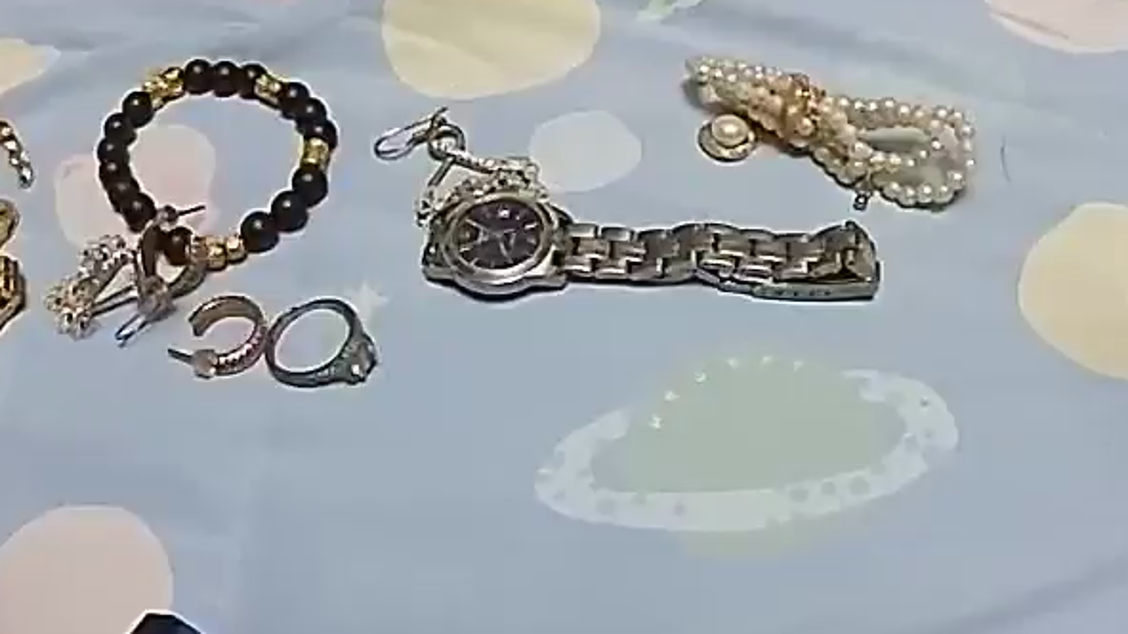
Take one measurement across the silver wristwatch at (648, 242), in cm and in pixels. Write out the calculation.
Real span ≈ 9.0 cm
Opposite edges: (426, 242), (871, 242)
Apparent span = 871 - 426 = 445 px
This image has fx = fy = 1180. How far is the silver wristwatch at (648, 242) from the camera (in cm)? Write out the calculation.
Distance = focal length · real span / apparent span = 1180 · 9.0 / 445 = 23.9 cm
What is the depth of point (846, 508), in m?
0.198
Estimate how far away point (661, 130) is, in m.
0.260
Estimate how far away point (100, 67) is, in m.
0.280
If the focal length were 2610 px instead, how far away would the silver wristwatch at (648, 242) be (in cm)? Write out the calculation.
Distance = focal length · real span / apparent span = 2610 · 9.0 / 445 = 52.8 cm
